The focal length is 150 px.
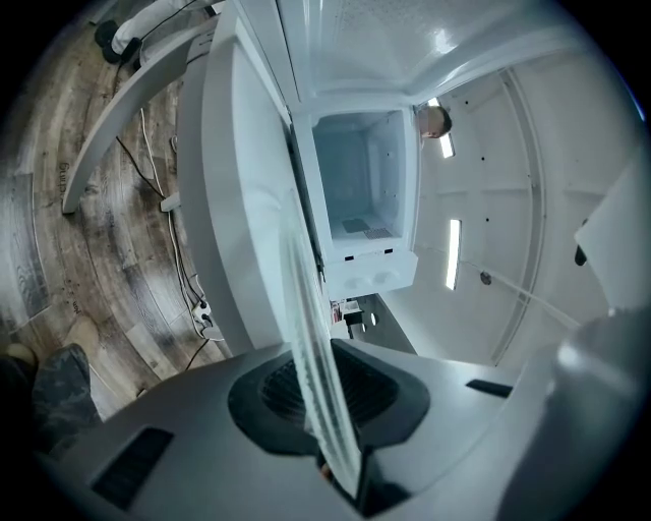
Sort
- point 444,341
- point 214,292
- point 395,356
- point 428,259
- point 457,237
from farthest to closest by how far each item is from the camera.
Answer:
point 428,259 > point 444,341 > point 457,237 > point 214,292 > point 395,356

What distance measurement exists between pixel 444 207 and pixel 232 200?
13.657 feet

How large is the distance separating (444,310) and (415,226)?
12.433ft

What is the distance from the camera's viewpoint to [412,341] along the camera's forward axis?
2630 mm

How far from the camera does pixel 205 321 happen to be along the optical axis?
0.747 meters

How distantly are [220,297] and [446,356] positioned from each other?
3490 mm

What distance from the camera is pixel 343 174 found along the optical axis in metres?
0.489

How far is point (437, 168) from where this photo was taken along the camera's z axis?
266.9 cm

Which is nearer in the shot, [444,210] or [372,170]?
[372,170]

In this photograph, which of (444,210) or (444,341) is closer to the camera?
(444,341)

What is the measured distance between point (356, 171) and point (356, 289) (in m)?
0.402

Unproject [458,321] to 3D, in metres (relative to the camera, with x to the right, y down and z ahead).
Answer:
(2.877, 1.217, 2.541)

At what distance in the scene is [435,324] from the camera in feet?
9.137

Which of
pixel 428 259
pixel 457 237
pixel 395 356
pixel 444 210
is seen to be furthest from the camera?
pixel 428 259

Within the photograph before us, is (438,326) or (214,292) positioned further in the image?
(438,326)

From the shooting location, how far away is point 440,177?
8.804 feet

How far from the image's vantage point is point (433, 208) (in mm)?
3216

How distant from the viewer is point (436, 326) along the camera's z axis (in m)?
2.725

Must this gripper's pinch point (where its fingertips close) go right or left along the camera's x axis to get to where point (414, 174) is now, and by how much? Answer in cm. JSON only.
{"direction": "right", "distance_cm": 18.4}

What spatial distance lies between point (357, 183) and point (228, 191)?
0.522 m

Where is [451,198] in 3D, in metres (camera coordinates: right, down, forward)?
(2.754, -1.409, 2.600)

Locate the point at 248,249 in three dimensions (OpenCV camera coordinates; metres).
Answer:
(-0.047, -0.009, 0.091)

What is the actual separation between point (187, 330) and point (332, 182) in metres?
1.002

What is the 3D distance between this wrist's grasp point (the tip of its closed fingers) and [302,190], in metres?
0.295

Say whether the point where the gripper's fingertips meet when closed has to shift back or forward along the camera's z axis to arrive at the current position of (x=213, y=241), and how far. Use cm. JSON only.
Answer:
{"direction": "back", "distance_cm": 2.2}

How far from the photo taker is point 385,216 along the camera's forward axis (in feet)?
1.489

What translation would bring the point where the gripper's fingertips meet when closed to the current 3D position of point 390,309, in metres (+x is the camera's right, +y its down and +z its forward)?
(1.697, 1.118, 3.547)
